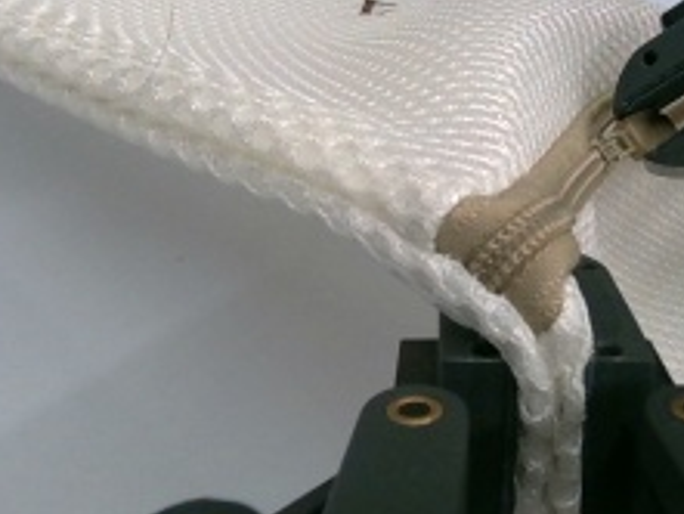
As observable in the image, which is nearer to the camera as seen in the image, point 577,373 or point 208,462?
point 577,373

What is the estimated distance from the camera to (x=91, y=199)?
0.143m

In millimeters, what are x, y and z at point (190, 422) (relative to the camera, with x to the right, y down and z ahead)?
(-26, 29, 123)

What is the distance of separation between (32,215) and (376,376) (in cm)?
7.2

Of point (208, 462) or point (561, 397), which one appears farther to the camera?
point (208, 462)

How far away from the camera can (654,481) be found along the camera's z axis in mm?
59

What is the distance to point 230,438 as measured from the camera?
12.3 cm

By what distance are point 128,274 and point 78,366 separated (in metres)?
0.020

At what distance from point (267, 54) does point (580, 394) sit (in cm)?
12.3

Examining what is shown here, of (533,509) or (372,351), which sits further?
(372,351)

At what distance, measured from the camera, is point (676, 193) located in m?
0.194

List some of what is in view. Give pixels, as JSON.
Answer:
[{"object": "tan zipper", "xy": [536, 227]}]

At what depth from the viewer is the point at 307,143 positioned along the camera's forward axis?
0.285 feet

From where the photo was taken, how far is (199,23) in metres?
0.171

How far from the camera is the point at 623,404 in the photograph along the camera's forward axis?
0.069 m

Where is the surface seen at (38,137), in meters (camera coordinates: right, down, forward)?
(-0.061, -0.024, 0.149)

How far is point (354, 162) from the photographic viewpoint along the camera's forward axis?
84 mm
